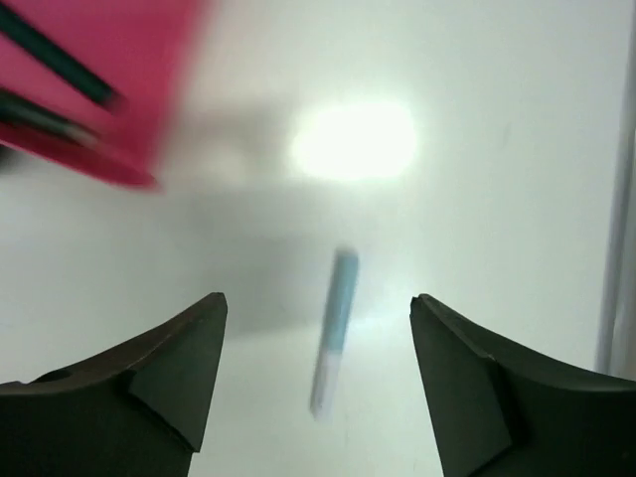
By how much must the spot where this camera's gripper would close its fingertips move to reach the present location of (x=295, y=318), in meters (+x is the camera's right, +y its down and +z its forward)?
(-0.017, 0.029, 0.114)

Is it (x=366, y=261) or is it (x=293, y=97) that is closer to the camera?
(x=293, y=97)

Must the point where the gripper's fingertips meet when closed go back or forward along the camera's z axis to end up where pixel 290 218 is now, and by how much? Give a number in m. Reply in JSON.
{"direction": "forward", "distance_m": 0.095}

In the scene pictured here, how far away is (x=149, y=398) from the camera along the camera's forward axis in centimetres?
8.2

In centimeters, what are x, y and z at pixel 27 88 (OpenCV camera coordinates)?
(-15.6, -8.1, 20.2)

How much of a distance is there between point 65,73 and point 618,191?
0.358m

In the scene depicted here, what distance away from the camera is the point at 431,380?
122mm

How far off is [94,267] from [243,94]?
0.136 m

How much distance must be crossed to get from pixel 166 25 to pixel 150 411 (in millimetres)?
199

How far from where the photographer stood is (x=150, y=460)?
0.083 m

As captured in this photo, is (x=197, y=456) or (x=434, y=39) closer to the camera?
(x=434, y=39)

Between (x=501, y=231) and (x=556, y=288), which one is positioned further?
(x=556, y=288)

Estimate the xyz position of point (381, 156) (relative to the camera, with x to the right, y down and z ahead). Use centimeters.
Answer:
(3.5, -5.4, 24.2)

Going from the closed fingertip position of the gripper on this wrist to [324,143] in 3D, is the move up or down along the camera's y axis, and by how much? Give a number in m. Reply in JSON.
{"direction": "up", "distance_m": 0.082}

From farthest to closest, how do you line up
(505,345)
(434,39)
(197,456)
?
(197,456)
(434,39)
(505,345)

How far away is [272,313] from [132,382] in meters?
0.186

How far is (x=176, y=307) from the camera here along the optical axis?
24.8 cm

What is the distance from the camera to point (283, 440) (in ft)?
0.946

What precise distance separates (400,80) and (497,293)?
16.4cm

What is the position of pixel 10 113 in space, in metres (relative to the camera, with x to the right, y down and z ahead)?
(-0.158, -0.065, 0.194)

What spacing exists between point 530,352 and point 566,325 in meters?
0.257

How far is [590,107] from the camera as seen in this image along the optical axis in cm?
25.6

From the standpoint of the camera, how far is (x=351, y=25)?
220 millimetres

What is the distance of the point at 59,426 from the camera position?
0.054 metres

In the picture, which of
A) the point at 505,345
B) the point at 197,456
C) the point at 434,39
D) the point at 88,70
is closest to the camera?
the point at 505,345

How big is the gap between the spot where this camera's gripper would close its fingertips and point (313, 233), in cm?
10.4

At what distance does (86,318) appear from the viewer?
0.241 m
